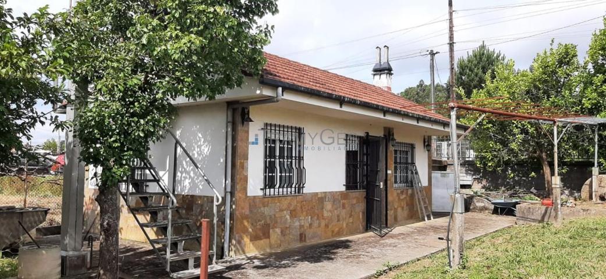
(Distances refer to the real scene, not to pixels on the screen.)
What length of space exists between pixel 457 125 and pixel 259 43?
8622 millimetres

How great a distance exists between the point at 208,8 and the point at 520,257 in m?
6.02

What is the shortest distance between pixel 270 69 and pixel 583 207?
34.5 ft

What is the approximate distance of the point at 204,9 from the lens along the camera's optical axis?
15.5ft

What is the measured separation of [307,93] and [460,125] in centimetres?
702

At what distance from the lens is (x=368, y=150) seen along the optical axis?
10.5 m

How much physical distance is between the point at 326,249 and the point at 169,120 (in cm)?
401

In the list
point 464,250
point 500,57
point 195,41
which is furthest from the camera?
point 500,57

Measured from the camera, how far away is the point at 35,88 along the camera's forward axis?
181 inches

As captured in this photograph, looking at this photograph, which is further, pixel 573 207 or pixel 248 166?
pixel 573 207

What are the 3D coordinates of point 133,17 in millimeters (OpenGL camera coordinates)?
(-2126, 1531, -5363)

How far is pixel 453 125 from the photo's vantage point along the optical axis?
6.61m

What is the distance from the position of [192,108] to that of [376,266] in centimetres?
439

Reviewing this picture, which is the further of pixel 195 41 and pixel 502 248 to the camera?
pixel 502 248

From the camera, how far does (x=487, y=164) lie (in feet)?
59.5

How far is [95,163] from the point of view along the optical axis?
4910 millimetres

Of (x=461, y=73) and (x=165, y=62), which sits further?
(x=461, y=73)

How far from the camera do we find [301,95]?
713 centimetres

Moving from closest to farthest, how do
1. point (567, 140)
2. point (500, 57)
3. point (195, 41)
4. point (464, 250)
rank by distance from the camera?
point (195, 41)
point (464, 250)
point (567, 140)
point (500, 57)

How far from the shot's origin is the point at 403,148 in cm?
1210

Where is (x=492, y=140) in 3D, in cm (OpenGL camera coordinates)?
(780, -6, -1762)

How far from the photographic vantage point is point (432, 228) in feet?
35.9

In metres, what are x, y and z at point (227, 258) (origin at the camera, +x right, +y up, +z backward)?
(-1.27, -1.99, -7.15)
